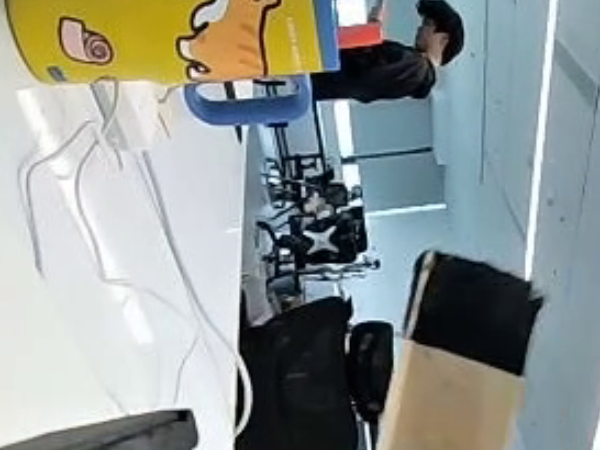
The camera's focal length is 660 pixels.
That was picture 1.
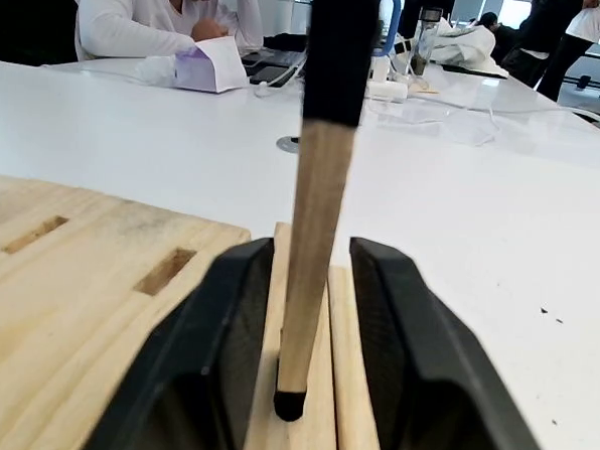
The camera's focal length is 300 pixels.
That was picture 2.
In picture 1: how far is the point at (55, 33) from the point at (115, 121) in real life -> 0.154 meters
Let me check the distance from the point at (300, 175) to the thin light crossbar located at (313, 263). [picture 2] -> 0.024 meters
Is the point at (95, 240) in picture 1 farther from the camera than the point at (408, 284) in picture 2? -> yes
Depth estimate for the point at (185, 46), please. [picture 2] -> 0.942 meters
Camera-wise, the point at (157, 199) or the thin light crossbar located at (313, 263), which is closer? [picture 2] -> the thin light crossbar located at (313, 263)
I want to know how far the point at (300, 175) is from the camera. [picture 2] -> 0.068 meters
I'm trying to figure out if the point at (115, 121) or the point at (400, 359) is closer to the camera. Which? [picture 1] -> the point at (400, 359)
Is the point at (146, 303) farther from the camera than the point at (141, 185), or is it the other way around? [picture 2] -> the point at (141, 185)
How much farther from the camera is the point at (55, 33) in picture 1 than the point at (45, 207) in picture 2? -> 0.324 meters
